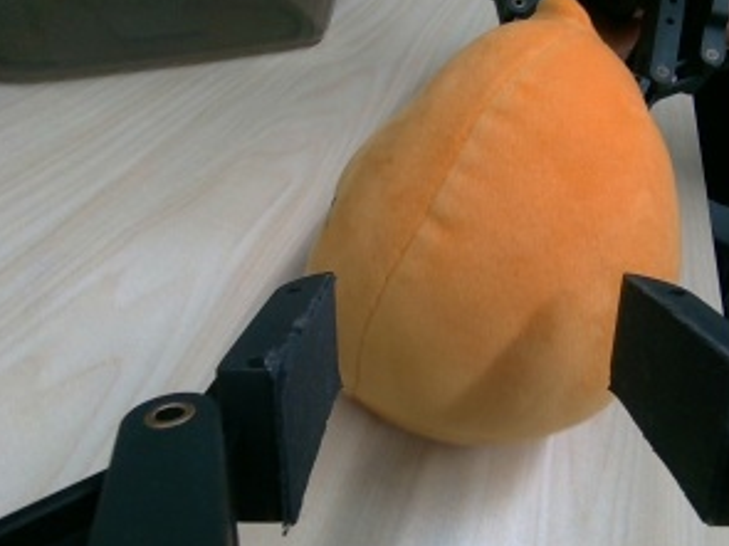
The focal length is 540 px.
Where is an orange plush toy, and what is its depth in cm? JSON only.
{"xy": [505, 203], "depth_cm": 14.4}
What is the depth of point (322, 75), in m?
0.318
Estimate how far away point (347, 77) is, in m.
0.324
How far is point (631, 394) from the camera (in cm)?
10.4
